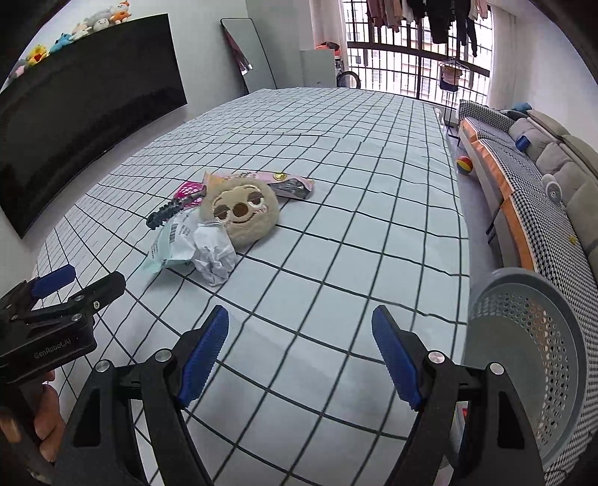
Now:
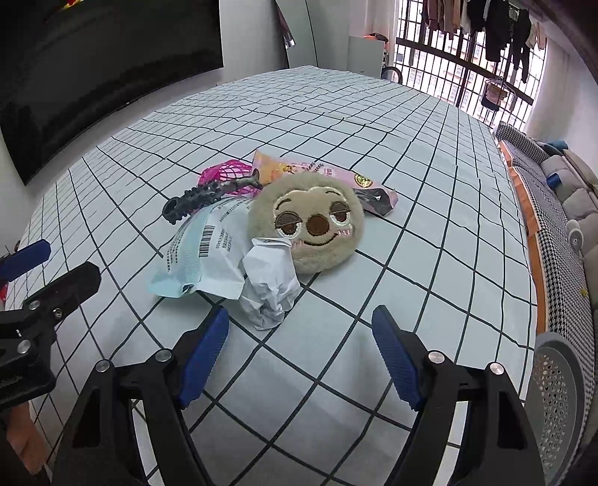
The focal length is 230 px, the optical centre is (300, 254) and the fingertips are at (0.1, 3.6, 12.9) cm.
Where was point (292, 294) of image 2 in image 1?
[229, 255]
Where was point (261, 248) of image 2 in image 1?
[203, 227]
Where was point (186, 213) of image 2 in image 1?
[161, 221]
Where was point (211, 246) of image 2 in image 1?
[176, 234]
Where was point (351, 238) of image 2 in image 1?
[267, 214]
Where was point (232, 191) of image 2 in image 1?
[190, 203]
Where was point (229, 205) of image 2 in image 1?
[187, 211]
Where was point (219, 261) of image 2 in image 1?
[181, 241]
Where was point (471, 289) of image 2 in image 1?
[385, 236]
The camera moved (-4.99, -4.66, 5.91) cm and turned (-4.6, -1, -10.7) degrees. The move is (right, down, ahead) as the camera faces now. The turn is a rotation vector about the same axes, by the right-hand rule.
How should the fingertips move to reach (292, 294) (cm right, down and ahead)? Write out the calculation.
In image 1: (229, 255)
Lens distortion: small
Corrected for the turn = (229, 255) rotated by (4.6, 1, 10.7) degrees = (236, 224)
Shift in y = 224 - 294 = -70 px
Pixels from centre = 224 - 254 = -30 px
Depth = (focal length * move down - pixels from centre * move ahead) / shift = (230 * (-4.66) - (-30) * 5.91) / (-70) = (-1071.8 - (-177.3)) / (-70) = -894.5 / (-70) = 12.8 cm
Right of the camera = (x - centre x) * depth / focal length = (292 - 300) * 12.8 / 230 = -0.4 cm
Down from the camera = (y - centre y) * depth / focal length = (294 - 254) * 12.8 / 230 = 2.2 cm
Offset = (right, down, depth) - fingertips = (-0.4, 2.2, 12.8) - (0.1, 3.6, 12.9) = (-0.5, -1.4, -0.1) cm
Between the fingers? maybe
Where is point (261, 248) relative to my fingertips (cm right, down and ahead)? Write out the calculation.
In image 1: (203, 227)
Lens distortion: too large to triangulate
Estimated depth: about 11.6 cm
Right of the camera = (x - centre x) * depth / focal length = (261 - 300) * 11.6 / 230 = -2.0 cm
Down from the camera = (y - centre y) * depth / focal length = (248 - 254) * 11.6 / 230 = -0.3 cm
Offset = (right, down, depth) - fingertips = (-2.0, -0.3, 11.6) - (0.1, 3.6, 12.9) = (-2.1, -3.9, -1.3) cm
Between the fingers? no
